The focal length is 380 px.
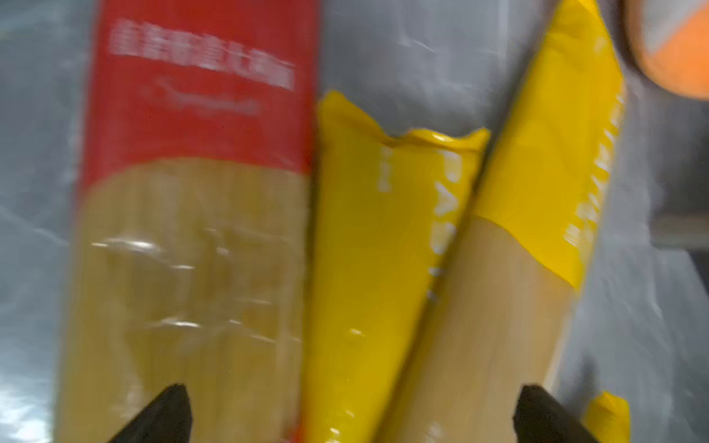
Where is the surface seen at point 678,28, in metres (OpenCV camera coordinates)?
(0.193, -0.108, 0.217)

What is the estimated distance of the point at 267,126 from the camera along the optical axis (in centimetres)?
14.1

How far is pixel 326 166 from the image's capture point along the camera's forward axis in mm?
157

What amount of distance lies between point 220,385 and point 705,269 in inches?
14.02

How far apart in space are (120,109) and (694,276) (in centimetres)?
38.0

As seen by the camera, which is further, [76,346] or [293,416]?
[293,416]

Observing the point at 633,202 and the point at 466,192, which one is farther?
the point at 633,202

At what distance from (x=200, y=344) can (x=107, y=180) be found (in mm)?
58

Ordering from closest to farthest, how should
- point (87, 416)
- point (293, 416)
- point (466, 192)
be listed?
point (87, 416) < point (293, 416) < point (466, 192)

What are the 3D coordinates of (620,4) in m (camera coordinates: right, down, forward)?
(0.195, -0.149, 0.265)

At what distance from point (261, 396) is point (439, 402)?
6.7 cm

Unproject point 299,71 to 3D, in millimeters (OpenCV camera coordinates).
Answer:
(-22, -57, 149)

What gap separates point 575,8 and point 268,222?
20.8cm

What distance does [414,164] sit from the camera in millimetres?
165

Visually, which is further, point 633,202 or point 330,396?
point 633,202

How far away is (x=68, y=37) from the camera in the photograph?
14.1 cm

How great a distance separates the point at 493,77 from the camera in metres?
0.22

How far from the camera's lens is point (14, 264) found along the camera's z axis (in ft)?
0.44

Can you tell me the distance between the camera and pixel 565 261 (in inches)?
7.34

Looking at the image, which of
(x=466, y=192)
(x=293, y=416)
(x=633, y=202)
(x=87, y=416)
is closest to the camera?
(x=87, y=416)

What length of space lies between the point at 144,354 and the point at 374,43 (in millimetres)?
161

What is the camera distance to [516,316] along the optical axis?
0.17 meters

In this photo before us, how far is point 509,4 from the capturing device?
0.23 m
